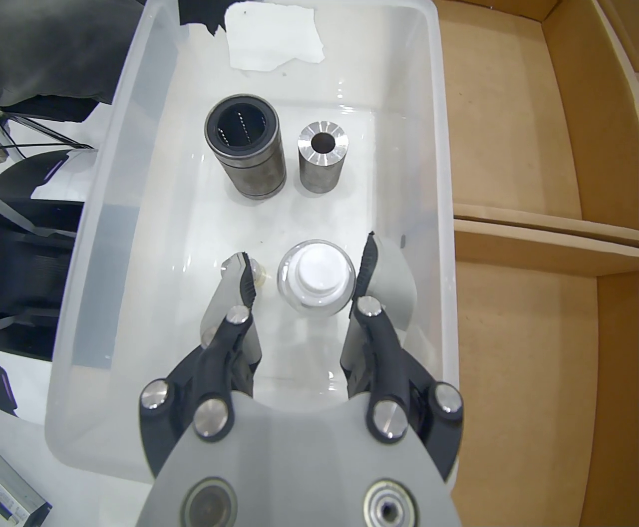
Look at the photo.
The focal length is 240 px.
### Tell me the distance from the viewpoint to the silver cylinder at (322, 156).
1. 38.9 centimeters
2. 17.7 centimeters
2.

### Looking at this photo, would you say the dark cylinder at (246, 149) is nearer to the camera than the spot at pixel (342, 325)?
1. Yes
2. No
1.

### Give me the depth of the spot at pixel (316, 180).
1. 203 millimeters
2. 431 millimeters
1.

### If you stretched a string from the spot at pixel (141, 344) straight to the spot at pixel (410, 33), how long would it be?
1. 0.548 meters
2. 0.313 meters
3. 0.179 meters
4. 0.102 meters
2.

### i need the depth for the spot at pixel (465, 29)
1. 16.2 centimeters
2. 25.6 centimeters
2.

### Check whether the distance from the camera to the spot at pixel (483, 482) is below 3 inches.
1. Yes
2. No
2.

